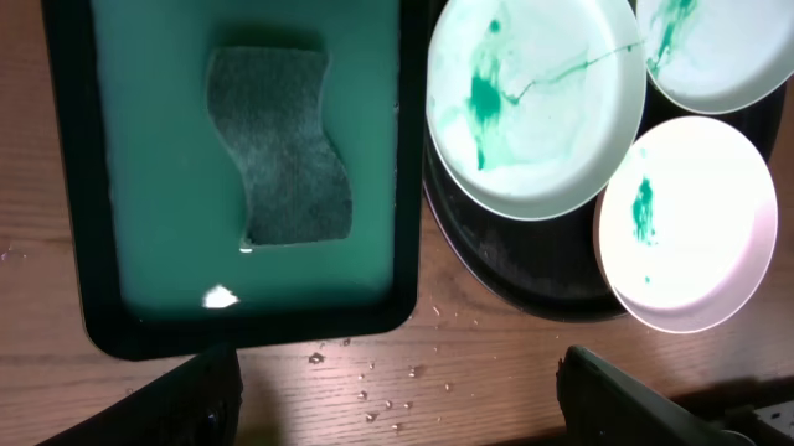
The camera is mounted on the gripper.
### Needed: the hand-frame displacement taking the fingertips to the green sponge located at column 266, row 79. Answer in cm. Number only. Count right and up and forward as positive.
-7.3, 4.6, 16.3

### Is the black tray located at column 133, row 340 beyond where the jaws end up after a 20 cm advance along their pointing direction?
No

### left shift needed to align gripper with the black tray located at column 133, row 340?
Yes

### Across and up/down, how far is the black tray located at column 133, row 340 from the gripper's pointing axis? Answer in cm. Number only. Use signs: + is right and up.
-15.7, -9.4

